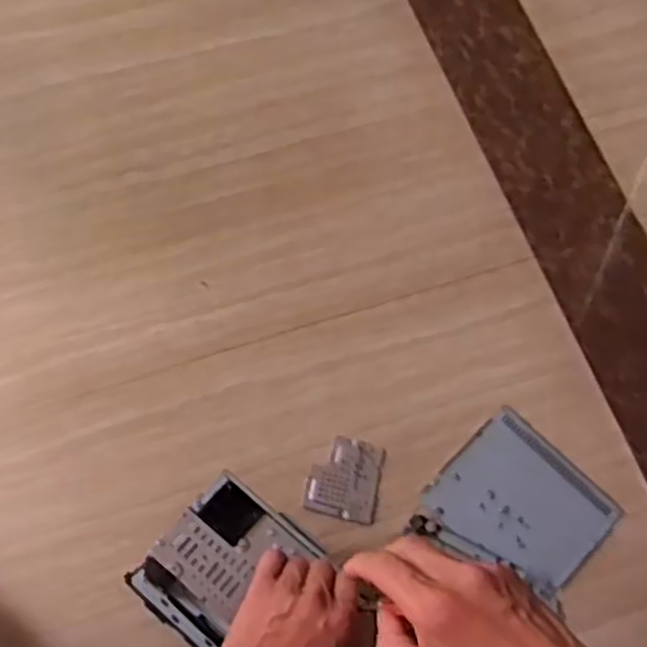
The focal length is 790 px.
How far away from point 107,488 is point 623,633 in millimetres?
571

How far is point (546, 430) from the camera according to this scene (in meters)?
0.926

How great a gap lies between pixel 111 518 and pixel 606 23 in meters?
0.888

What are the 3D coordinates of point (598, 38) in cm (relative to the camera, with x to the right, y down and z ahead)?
(34.3, -35.4, 112.1)

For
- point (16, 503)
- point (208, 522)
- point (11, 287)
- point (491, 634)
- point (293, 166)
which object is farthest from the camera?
point (293, 166)

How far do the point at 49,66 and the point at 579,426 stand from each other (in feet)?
2.619

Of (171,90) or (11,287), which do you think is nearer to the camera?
(11,287)

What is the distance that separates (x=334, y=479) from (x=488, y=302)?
295 millimetres

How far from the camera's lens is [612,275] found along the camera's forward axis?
1022mm

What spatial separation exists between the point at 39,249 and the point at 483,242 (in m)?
0.544

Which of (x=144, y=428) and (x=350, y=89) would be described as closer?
(x=144, y=428)

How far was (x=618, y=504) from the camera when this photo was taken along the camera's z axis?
885 mm

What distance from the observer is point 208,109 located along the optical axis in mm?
1068

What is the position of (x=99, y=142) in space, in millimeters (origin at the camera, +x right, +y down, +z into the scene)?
(-293, -227, 1032)

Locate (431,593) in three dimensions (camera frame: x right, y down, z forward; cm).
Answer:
(5.9, 15.1, 43.0)

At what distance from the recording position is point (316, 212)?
101.3 centimetres

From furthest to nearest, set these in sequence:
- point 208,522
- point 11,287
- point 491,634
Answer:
1. point 11,287
2. point 208,522
3. point 491,634

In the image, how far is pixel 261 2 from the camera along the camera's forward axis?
112.5 centimetres

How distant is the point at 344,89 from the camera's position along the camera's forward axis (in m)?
1.064

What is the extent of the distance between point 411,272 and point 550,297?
0.542 feet

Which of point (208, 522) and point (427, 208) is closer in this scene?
point (208, 522)

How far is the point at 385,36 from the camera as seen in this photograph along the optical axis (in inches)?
43.01

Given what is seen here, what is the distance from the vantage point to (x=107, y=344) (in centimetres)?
91.6
